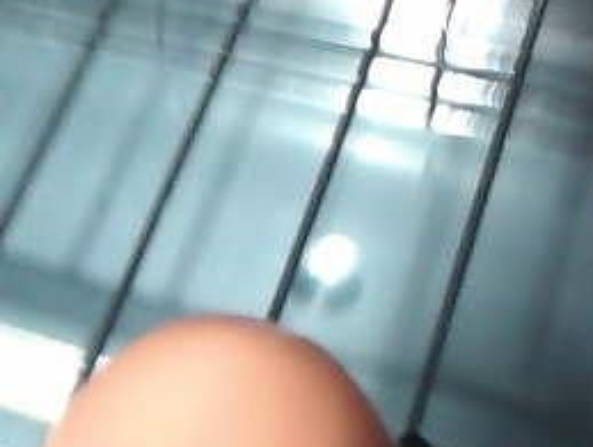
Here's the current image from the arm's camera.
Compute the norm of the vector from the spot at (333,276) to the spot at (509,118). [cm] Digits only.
5.2
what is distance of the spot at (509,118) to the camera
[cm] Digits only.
23.0
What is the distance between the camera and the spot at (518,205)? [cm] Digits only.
22.4
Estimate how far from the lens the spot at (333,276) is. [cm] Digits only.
22.1
